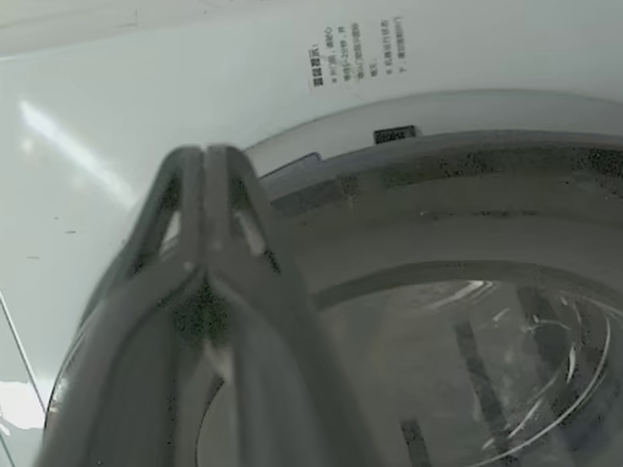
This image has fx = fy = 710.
I need to know: is the spot at (26,156) over 11 inches from the camera?
Yes
I want to know how far the spot at (430,99) is from the spot at (12,350).
roughly 11.7 inches
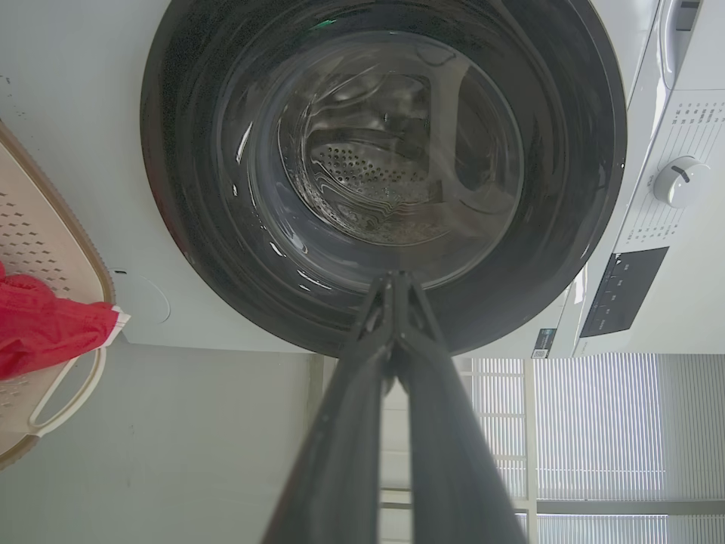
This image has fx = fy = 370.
I need to know: is the spot at (600,117) over 5.3 inches from the camera?
Yes
I want to know how far the spot at (600,117) is from the spot at (331,192).
roughly 12.8 inches
